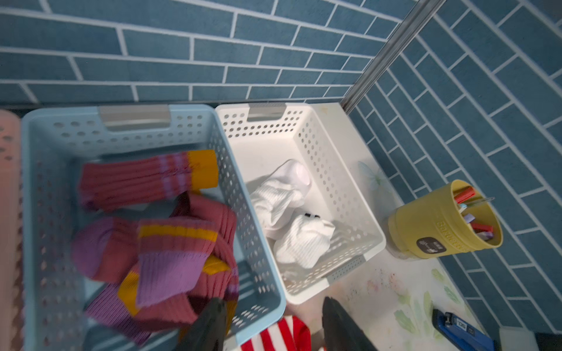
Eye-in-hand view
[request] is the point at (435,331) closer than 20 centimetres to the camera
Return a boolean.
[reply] false
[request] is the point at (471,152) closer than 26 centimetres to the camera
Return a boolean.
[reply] false
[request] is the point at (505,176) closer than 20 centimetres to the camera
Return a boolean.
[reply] false
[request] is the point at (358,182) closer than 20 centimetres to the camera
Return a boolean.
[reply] false
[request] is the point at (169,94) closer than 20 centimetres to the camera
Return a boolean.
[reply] false
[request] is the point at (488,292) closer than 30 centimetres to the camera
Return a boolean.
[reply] false
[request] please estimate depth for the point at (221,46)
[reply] 32.7 centimetres
